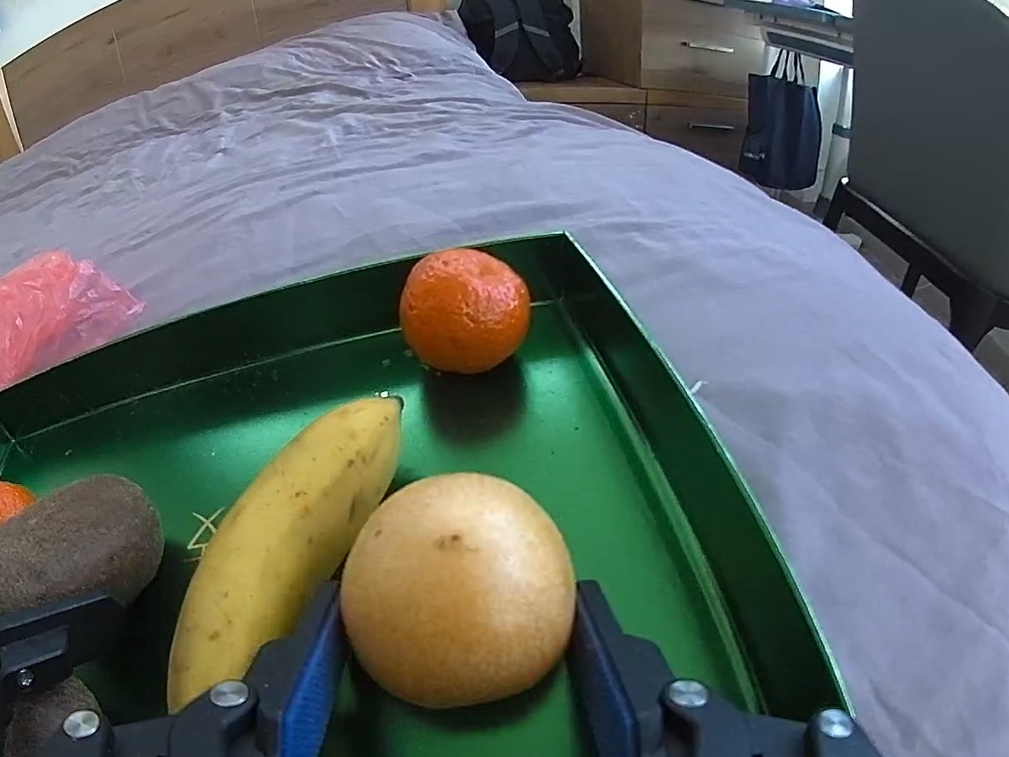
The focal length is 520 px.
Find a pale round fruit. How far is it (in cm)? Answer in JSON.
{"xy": [458, 587], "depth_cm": 8.9}
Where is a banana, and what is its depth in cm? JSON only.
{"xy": [286, 532], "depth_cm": 11.8}
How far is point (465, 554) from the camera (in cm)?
9.1
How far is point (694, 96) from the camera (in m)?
1.155
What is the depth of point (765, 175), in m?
1.106
